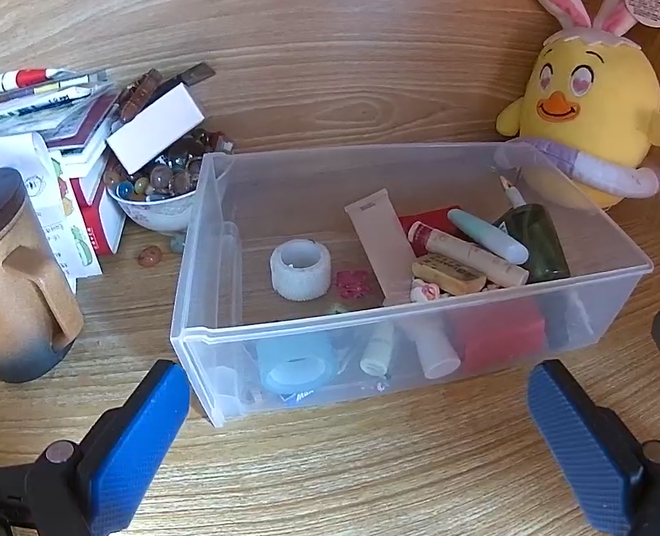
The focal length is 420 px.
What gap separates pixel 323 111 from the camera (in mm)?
376

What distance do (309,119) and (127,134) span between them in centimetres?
17.4

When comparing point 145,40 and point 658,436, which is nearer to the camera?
point 658,436

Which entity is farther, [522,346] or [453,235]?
[453,235]

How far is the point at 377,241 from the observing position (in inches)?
11.01

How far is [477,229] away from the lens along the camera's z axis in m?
0.258

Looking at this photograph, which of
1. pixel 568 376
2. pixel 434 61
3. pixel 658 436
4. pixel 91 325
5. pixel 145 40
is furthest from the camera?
pixel 434 61

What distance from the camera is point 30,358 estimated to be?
20.6 centimetres

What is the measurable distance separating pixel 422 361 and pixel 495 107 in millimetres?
335

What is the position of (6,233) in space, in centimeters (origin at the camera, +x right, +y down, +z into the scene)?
(-17.2, -1.6, 17.0)

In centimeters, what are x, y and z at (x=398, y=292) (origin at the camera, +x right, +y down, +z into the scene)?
(4.1, 1.5, 25.1)

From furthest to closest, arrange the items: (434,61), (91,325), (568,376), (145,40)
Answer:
(434,61)
(145,40)
(91,325)
(568,376)

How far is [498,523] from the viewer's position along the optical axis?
16.3 centimetres

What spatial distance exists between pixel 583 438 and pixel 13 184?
0.273 m

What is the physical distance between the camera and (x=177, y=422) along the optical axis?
0.104m

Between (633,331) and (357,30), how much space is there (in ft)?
1.128

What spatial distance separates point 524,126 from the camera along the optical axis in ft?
1.182

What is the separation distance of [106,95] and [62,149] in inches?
3.35

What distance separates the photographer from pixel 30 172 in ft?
0.697

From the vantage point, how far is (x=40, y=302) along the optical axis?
202 mm

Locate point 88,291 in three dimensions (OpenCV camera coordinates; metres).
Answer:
(-0.188, 0.020, 0.284)

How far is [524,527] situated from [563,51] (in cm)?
37.2
